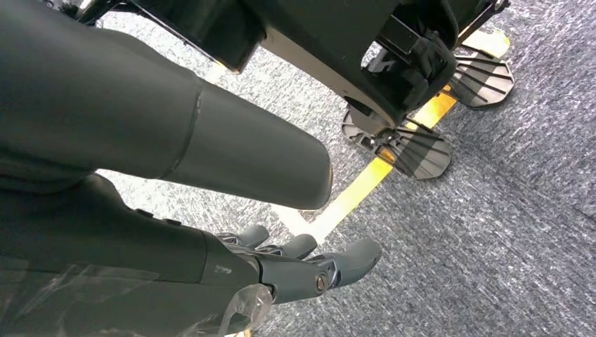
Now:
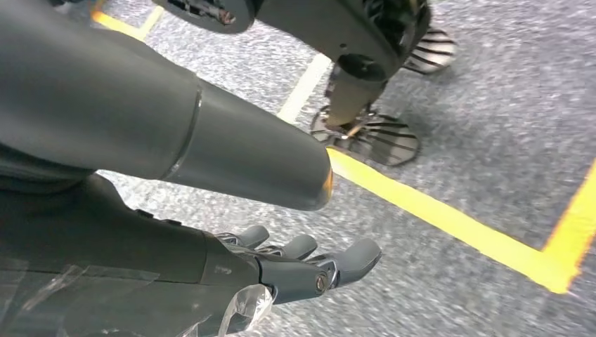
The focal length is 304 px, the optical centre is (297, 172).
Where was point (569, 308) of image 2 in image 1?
out of view
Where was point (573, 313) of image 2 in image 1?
out of view
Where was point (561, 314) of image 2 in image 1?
out of view
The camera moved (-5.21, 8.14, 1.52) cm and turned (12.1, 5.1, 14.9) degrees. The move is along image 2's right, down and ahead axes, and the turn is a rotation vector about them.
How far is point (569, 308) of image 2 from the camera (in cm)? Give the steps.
In image 1: out of view, so can't triangulate
Depth by eye ≈ 20.2 cm
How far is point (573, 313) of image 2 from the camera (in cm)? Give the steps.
In image 1: out of view, so can't triangulate
Depth by eye ≈ 20.1 cm
